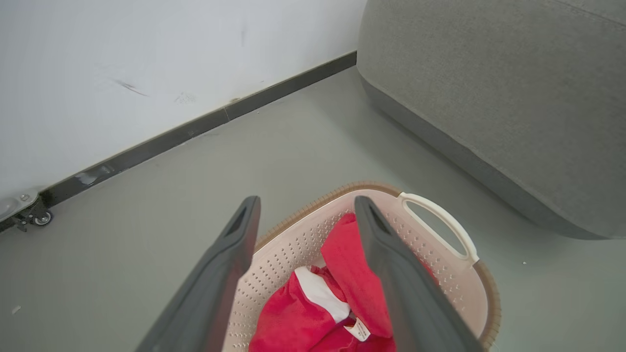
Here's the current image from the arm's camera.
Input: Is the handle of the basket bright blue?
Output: No, it's cream-white.
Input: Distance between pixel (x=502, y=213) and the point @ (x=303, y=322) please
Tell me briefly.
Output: approx 18.1 inches
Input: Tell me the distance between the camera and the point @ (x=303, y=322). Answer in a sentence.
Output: It's roughly 12.1 inches from the lens.
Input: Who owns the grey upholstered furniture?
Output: I can't tell who owns it from what I see.
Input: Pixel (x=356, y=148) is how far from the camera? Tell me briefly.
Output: Maybe 23.9 inches.
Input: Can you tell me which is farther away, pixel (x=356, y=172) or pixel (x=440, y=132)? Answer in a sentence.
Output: I'd go with pixel (x=356, y=172).
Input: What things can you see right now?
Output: I can see a laundry-style basket with red and white fabric in it, a grey upholstered piece of furniture, a white wall with a dark baseboard, a caster wheel and my gripper fingers.
